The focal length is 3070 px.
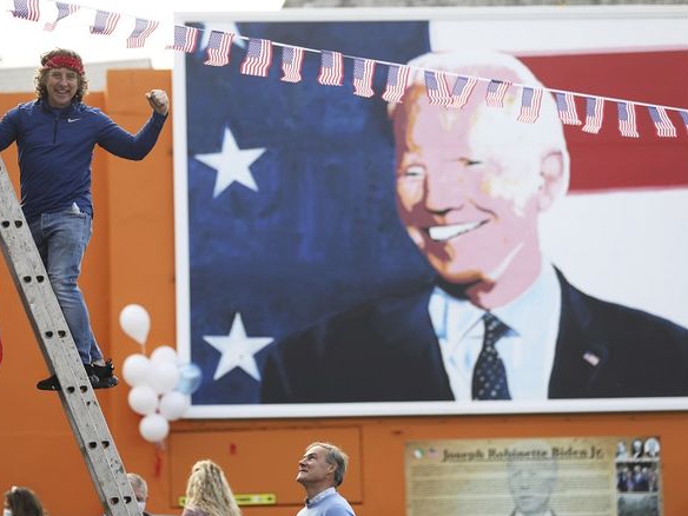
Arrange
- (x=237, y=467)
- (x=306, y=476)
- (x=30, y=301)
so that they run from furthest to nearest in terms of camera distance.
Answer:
(x=237, y=467), (x=306, y=476), (x=30, y=301)

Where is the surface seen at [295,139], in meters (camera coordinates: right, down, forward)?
(-0.53, -1.28, 33.09)

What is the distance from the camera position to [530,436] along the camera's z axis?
32.9 m

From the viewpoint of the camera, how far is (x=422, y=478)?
108 ft

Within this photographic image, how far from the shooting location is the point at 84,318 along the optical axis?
1235 centimetres

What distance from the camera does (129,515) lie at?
11.8 m

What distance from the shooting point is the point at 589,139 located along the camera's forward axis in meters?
33.1

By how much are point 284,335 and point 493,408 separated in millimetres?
2347

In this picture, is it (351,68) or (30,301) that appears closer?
(30,301)

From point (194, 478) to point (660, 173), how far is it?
17.1 m

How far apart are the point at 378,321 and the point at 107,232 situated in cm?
320

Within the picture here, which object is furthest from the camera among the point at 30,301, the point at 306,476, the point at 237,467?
the point at 237,467

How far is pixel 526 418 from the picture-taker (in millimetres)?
32932

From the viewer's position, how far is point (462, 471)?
32896 millimetres

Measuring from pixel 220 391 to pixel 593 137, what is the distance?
192 inches

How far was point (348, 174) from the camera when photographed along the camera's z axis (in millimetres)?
33062

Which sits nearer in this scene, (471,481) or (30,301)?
(30,301)

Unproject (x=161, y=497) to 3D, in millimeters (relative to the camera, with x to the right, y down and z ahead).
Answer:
(-1929, 2541, 32553)

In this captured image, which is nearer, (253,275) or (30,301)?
(30,301)

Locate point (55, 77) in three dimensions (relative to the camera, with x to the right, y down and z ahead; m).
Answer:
(-1.16, -0.73, 12.32)

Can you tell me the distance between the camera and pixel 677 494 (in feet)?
109

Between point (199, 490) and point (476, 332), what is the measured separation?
16237 millimetres

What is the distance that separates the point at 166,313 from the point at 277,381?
1.41m
